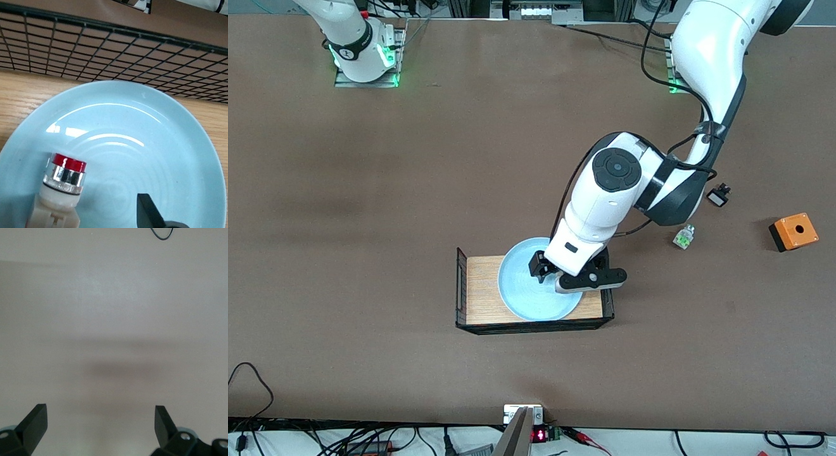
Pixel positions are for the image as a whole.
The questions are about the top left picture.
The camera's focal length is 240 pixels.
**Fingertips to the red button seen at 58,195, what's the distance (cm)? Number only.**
1.2

